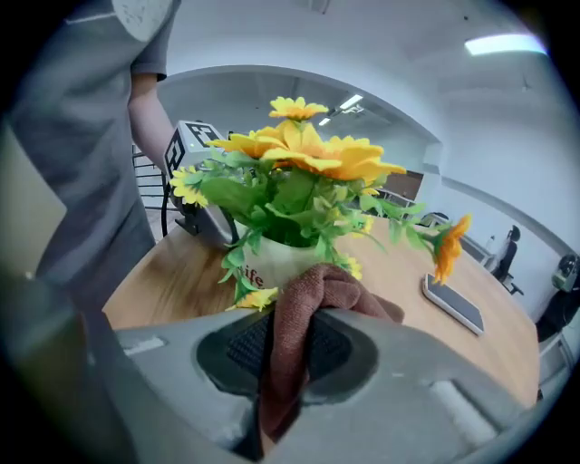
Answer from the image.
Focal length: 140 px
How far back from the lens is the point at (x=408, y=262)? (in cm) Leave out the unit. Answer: 27.9
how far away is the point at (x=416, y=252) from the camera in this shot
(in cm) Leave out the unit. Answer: 32.8
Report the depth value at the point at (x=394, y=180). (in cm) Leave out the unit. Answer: 315.0
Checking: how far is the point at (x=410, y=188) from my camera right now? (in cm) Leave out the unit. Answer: 263.5
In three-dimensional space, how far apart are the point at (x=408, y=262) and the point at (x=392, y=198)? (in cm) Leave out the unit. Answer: 385.5
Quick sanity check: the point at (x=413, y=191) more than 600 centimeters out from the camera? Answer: No
